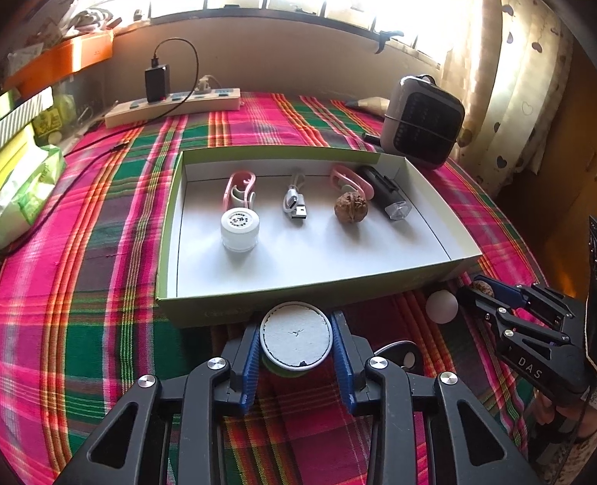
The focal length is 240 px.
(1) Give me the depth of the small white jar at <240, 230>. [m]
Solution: 0.150
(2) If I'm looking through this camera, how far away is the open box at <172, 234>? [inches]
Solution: 5.5
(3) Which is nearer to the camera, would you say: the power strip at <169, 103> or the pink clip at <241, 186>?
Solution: pink clip
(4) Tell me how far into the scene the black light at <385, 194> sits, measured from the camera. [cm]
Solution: 21.3
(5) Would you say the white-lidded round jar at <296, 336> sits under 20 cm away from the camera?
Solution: Yes
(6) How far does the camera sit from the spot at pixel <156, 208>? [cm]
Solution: 18.1
